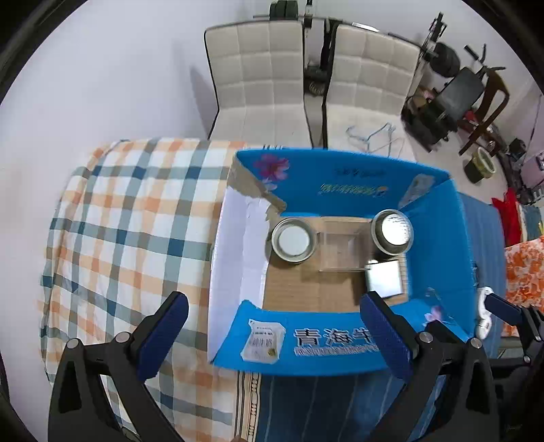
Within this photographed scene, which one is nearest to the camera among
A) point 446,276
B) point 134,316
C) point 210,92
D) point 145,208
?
point 446,276

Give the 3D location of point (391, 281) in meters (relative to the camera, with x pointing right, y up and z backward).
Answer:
(0.164, -0.070, -0.252)

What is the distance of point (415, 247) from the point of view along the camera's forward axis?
27.9 cm

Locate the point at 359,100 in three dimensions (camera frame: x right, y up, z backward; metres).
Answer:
(0.393, 0.594, -0.754)

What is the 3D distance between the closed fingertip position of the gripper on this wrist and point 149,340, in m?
0.08

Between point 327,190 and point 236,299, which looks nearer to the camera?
point 236,299

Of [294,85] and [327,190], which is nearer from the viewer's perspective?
[327,190]

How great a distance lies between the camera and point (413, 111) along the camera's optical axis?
1.23 metres

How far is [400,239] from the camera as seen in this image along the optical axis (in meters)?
0.25

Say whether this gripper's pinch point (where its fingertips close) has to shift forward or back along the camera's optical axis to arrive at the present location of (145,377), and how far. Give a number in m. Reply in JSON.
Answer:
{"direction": "back", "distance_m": 0.075}

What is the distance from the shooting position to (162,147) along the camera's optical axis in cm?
38.8

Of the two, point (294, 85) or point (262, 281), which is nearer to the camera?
point (262, 281)

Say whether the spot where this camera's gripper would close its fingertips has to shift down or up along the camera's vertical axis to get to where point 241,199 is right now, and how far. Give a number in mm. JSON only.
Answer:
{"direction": "up", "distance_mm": 75}

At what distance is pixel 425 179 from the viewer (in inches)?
9.36

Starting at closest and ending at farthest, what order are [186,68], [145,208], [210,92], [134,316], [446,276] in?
[446,276] < [134,316] < [145,208] < [186,68] < [210,92]

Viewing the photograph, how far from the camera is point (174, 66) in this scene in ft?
1.93

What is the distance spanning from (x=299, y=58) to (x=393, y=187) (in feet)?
2.33

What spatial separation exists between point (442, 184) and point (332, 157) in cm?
18.6

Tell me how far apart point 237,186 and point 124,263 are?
26.8 centimetres

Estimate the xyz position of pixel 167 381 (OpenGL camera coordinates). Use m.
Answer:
(-0.178, -0.252, -0.246)

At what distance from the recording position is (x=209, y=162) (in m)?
0.36

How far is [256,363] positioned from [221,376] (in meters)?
0.13

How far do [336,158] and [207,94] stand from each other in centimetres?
104.9

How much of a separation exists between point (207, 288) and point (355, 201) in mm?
257

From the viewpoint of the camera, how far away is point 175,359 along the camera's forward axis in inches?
10.24

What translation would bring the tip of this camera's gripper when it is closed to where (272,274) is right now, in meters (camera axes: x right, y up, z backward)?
(-0.001, -0.028, -0.166)

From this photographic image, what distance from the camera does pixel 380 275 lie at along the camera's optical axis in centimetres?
25.6
